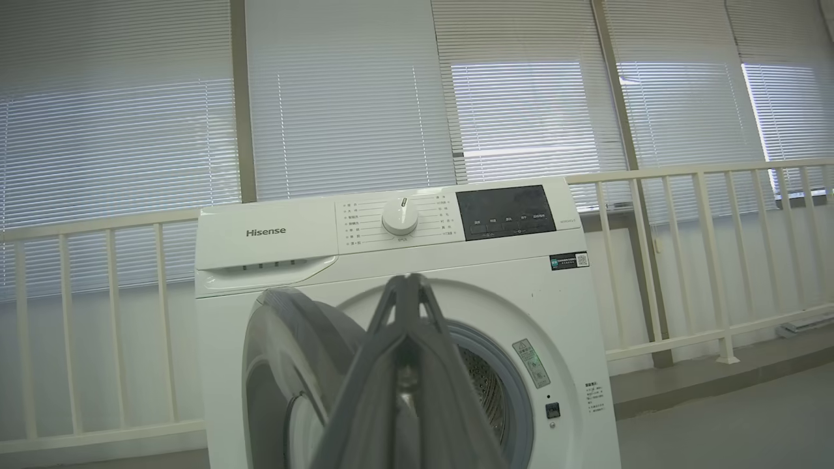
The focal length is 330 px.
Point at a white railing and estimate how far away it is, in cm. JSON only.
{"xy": [623, 347], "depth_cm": 121.7}
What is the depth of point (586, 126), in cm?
130.1
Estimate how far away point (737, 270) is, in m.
1.232
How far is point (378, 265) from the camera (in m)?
0.448
